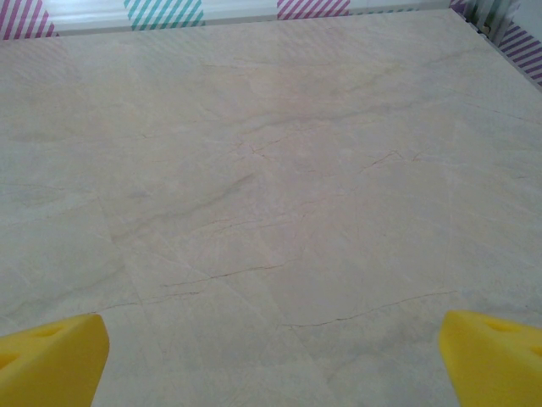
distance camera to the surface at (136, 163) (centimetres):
23
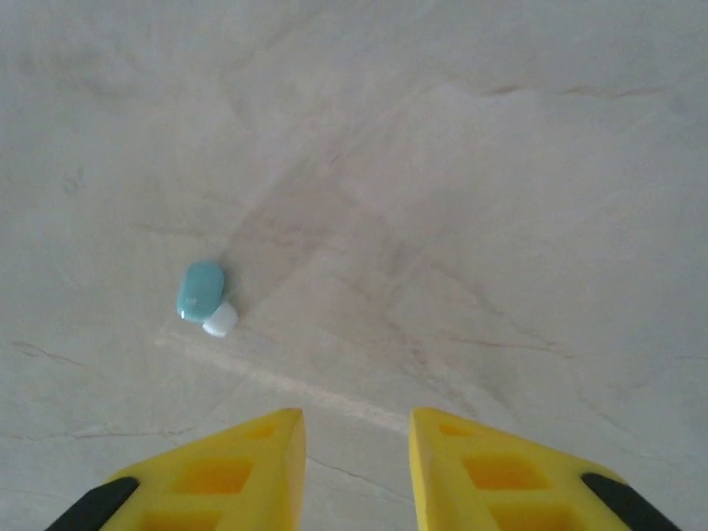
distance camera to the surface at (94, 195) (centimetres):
16
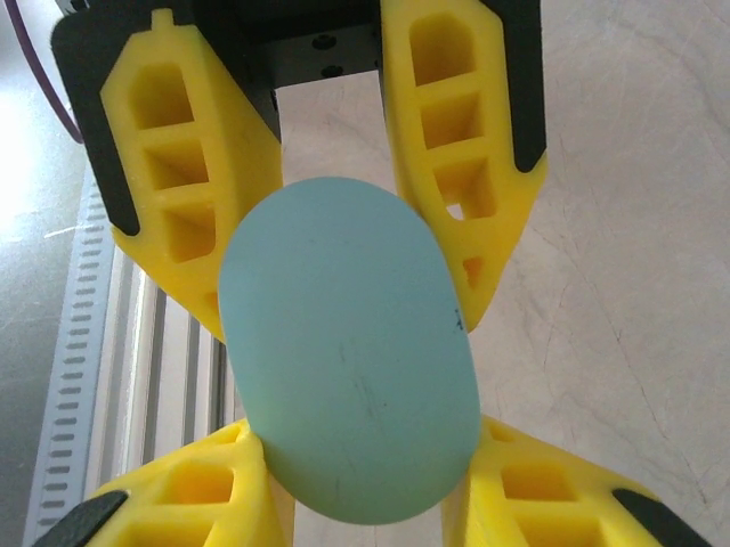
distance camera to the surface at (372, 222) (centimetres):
7
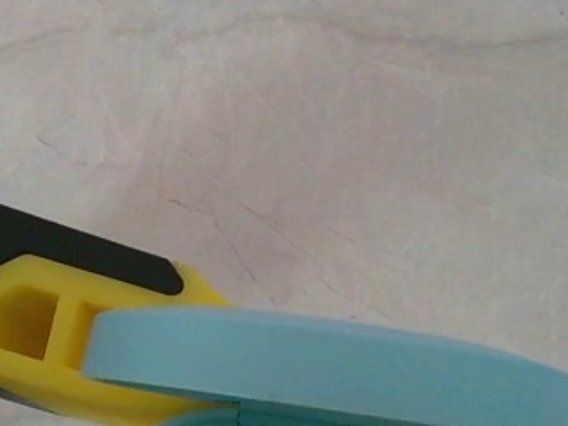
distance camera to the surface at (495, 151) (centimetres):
32
